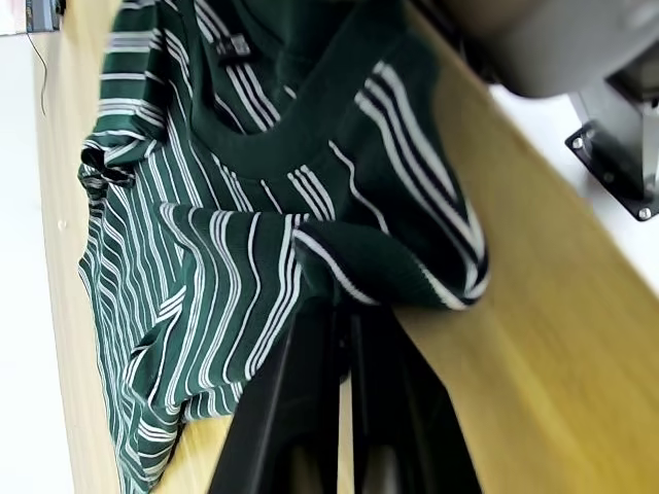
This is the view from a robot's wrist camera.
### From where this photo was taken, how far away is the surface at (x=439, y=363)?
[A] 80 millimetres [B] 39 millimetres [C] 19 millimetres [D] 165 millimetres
[A]

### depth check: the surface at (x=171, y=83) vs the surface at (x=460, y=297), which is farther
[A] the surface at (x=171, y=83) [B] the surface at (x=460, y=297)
[A]

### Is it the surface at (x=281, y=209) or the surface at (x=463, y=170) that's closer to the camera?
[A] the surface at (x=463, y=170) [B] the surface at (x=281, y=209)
[A]

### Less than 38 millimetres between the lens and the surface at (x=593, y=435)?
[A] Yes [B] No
[B]

